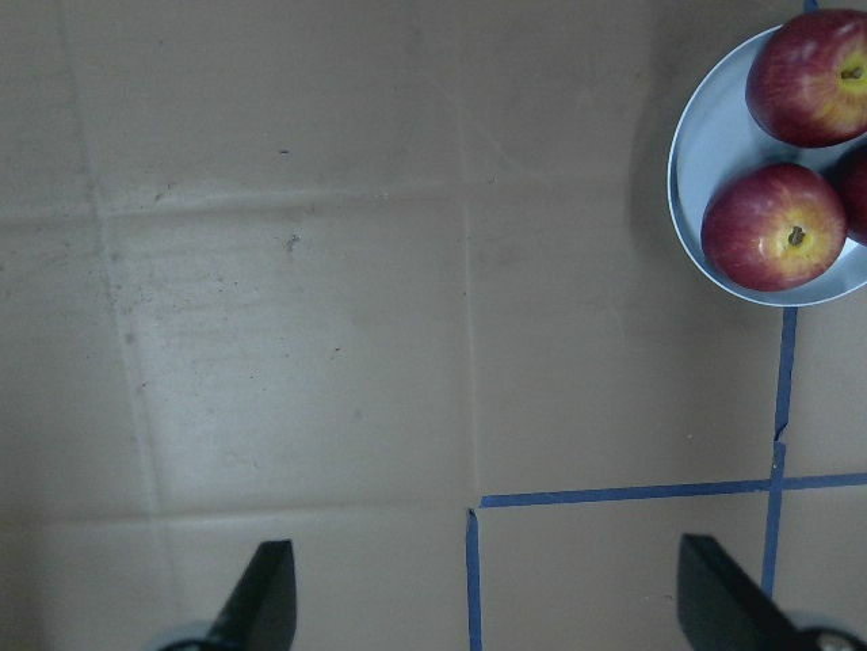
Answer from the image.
The approach depth from the fingertips to the plate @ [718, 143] is about 28 cm.
Laterally, the plate lies away from the gripper tips by 17 cm to the right.
